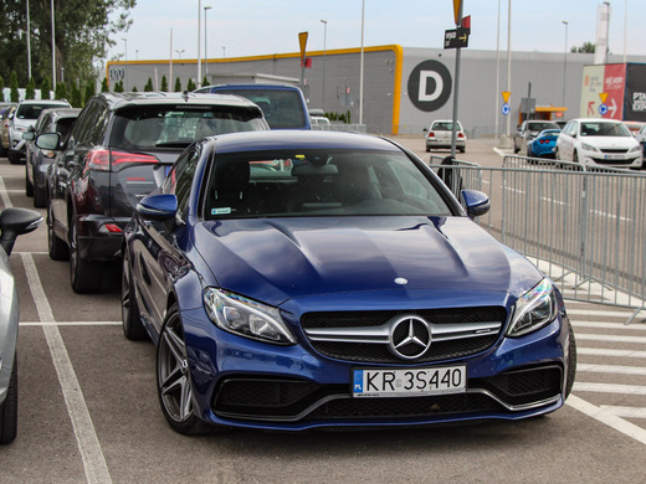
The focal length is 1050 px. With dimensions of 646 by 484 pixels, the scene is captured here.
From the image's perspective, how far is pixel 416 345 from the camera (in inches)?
182

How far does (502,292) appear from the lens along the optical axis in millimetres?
4860

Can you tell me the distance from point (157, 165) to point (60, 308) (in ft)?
4.75

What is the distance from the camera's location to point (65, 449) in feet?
16.1

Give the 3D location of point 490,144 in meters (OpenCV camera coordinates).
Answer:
(10.26, -5.99, 64.11)

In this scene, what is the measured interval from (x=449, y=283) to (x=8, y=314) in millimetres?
2007

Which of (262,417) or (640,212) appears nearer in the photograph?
(262,417)

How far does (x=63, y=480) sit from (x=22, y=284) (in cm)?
578

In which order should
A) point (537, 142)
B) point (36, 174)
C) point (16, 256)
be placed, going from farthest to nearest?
1. point (537, 142)
2. point (36, 174)
3. point (16, 256)

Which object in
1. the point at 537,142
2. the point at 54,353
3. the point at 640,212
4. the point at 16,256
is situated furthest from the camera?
the point at 537,142

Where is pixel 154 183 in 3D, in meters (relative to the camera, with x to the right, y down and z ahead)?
(-1.38, -0.49, 8.62)

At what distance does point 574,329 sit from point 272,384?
426 cm

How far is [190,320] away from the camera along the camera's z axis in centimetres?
487

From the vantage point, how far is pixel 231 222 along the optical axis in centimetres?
574

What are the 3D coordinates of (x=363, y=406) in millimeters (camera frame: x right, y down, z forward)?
(181, 739, 4697)

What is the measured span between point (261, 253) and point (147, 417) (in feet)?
3.64

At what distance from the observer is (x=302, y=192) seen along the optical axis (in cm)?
605

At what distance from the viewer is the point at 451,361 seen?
466 centimetres

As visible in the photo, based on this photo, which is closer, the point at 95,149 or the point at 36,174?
the point at 95,149

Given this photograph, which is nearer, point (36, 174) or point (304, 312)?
point (304, 312)

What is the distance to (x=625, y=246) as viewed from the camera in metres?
9.06

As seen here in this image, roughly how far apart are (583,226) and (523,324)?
17.1 feet

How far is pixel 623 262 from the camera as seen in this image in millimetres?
9128
